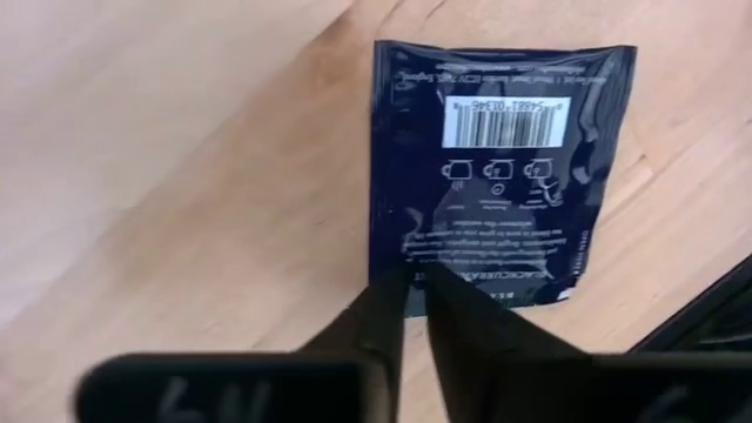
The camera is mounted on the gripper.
Should the jaws be shifted right to match up with the dark blue tea packet near (499, 176)?
Yes
In the wrist cam view, is the dark blue tea packet near (499, 176) up or down from where the gripper points, and by how much?
3 cm up
